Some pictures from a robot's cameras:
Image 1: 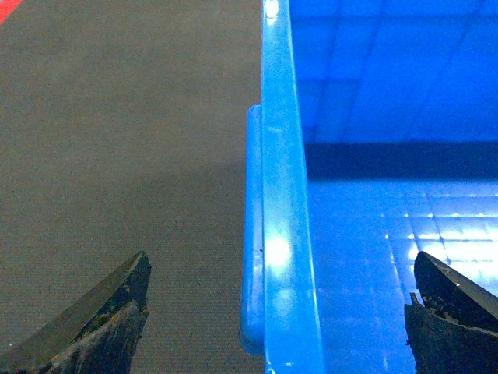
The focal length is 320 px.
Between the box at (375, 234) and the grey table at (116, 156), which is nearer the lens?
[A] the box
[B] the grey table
[A] the box

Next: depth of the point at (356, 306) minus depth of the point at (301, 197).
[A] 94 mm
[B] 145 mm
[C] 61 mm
[B] 145 mm

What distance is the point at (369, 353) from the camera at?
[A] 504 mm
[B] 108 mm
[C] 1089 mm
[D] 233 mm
[D] 233 mm

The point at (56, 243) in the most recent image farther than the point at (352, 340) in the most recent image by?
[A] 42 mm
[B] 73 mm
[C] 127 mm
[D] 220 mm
[A] 42 mm

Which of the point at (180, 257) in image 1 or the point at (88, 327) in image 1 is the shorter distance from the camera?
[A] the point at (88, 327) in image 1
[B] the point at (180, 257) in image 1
[A] the point at (88, 327) in image 1

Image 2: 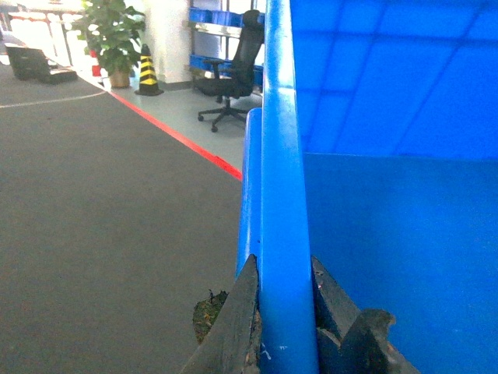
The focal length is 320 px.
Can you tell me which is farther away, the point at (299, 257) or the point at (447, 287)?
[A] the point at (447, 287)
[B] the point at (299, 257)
[A] the point at (447, 287)

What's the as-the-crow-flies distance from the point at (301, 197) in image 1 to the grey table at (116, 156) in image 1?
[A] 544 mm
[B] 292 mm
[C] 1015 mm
[B] 292 mm

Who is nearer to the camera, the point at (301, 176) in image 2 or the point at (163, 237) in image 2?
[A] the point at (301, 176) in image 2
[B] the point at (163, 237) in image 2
[A] the point at (301, 176) in image 2

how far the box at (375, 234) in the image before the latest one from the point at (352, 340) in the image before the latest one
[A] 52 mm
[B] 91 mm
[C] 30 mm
[B] 91 mm

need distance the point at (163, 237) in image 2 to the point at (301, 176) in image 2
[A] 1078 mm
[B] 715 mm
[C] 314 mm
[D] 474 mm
[D] 474 mm

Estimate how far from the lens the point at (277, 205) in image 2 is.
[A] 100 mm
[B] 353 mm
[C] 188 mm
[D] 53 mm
[A] 100 mm

